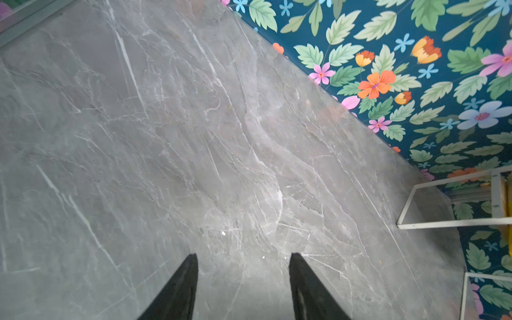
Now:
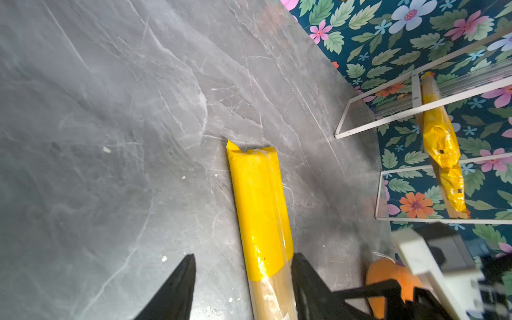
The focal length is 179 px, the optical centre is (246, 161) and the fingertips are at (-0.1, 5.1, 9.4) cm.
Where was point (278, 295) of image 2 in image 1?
out of view
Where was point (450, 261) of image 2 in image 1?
out of view
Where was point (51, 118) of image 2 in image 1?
[202, 212]
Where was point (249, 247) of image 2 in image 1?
out of view
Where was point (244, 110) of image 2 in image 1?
[309, 202]
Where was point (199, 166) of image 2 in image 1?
[274, 249]
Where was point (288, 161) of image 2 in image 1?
[346, 250]
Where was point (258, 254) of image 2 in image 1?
out of view
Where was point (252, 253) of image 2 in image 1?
out of view
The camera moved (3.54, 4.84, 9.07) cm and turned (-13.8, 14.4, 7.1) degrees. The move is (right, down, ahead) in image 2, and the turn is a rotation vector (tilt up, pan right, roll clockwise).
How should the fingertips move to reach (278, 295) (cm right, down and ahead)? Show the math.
Match in image 1: out of view, so can't triangulate
Depth ≈ 21.4 cm
Right of the camera ≈ 4.0 cm
Down from the camera ≈ 15.0 cm
From the fingertips = (right, down, depth) − fingertips = (4.0, 15.0, 21.4) − (-0.1, 5.1, 9.4) = (4.1, 9.9, 12.0) cm
Is that point where the fingertips would close? no
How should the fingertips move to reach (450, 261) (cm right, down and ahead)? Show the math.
Match in image 1: out of view, so can't triangulate
Depth ≈ 15.2 cm
Right of the camera ≈ 17.4 cm
Down from the camera ≈ 7.9 cm
From the fingertips = (right, down, depth) − fingertips = (17.4, 7.9, 15.2) − (-0.1, 5.1, 9.4) = (17.5, 2.8, 5.8) cm
Is that point where the fingertips would close? no
